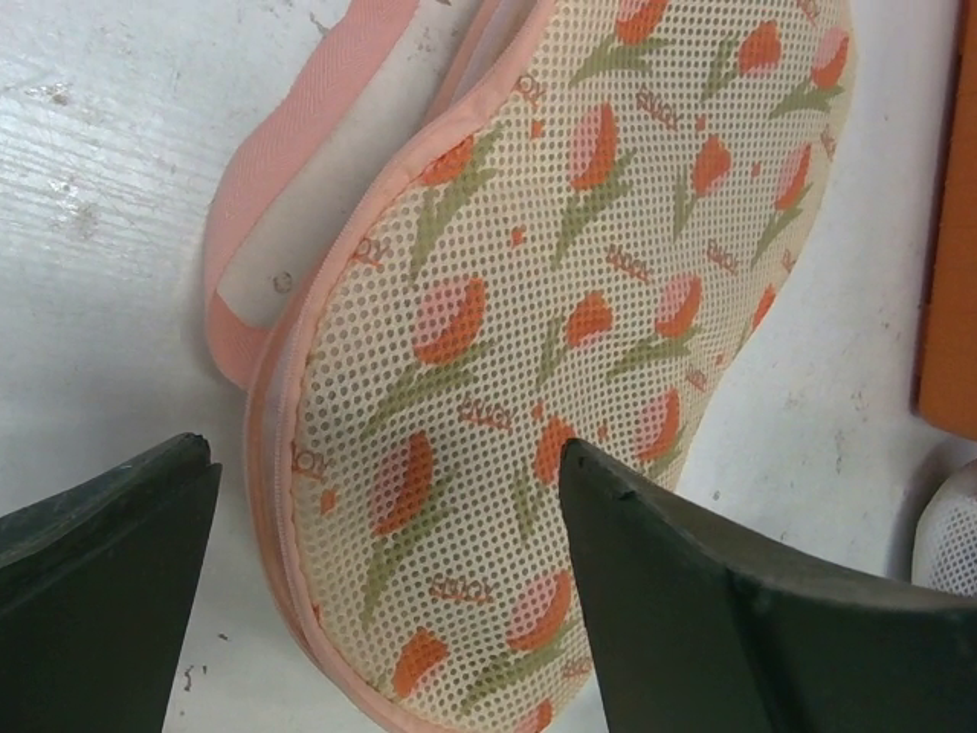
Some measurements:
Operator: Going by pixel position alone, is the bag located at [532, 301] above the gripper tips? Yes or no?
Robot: Yes.
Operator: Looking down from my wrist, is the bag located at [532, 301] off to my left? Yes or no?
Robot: No.
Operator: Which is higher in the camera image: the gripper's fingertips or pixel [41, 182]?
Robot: Pixel [41, 182] is higher in the camera image.
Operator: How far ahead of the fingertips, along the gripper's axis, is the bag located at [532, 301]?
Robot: 2.5 in along the approach axis.
